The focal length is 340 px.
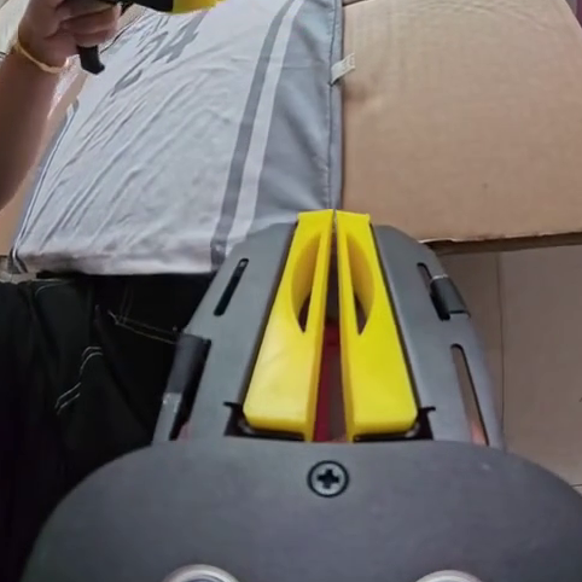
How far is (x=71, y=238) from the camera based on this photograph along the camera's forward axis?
1.221ft

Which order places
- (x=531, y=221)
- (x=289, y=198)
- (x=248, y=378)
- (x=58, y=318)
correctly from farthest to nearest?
1. (x=58, y=318)
2. (x=289, y=198)
3. (x=531, y=221)
4. (x=248, y=378)

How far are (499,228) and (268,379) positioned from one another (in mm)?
143

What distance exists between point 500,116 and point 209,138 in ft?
0.771

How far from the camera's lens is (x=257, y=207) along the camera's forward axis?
22.5 centimetres

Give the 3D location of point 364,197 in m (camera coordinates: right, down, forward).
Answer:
(0.043, -0.055, 0.192)

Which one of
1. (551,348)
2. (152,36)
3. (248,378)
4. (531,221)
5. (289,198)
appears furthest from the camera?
(551,348)

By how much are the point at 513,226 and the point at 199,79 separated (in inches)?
13.65

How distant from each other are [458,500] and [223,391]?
0.156 feet

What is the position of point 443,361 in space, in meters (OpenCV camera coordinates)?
(0.033, 0.017, 0.070)

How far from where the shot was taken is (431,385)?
67 millimetres

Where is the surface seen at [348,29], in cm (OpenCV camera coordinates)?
(4.6, -22.5, 23.3)

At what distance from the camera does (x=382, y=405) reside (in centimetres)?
6.6

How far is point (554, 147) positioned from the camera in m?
0.139

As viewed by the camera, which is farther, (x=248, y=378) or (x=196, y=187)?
(x=196, y=187)

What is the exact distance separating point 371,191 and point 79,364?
1.022 feet

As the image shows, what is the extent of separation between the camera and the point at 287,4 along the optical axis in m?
0.290

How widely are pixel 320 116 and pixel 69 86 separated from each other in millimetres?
1044

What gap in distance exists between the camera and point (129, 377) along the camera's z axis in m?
0.318

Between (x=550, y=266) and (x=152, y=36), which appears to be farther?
(x=550, y=266)

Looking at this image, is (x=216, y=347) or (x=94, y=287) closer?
(x=216, y=347)

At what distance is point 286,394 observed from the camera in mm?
69

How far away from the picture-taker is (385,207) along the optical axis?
0.183 meters
